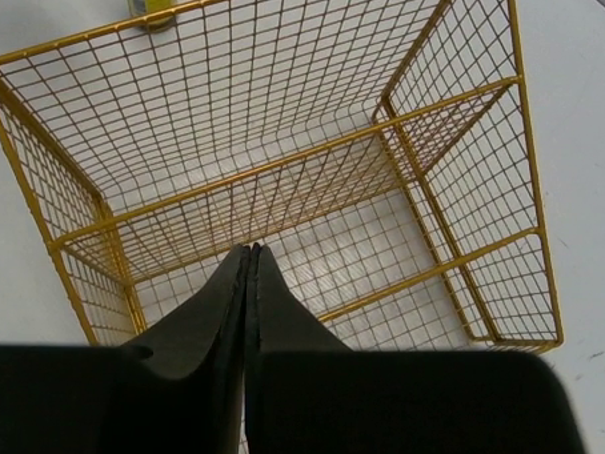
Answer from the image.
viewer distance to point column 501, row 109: 504 mm.
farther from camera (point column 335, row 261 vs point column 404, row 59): Point column 335, row 261.
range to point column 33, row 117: 256 mm.
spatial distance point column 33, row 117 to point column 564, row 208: 441 mm.
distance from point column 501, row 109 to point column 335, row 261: 224 mm.
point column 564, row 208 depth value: 486 mm.
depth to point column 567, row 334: 461 mm.
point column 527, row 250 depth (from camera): 473 mm.
